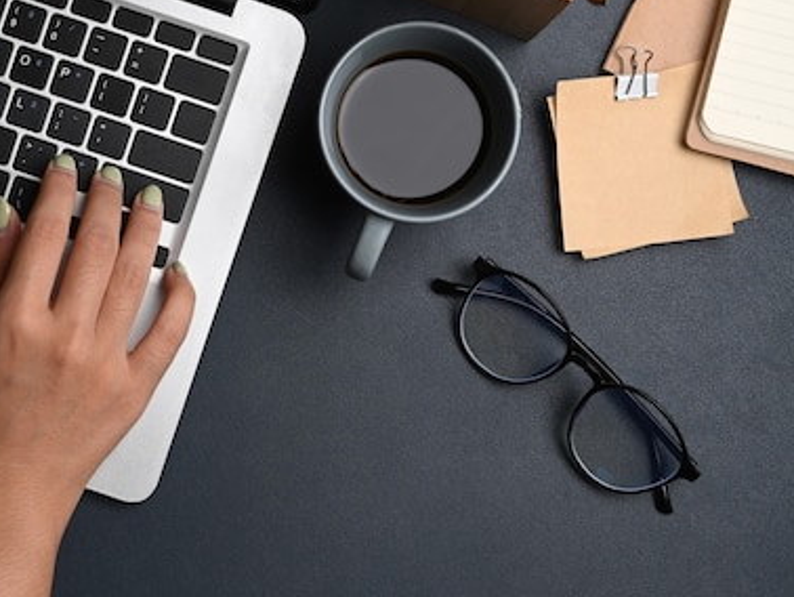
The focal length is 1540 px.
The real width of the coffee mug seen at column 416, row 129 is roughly 84 millimetres.
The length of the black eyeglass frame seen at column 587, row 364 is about 145 millimetres.
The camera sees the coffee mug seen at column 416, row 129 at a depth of 652 millimetres.
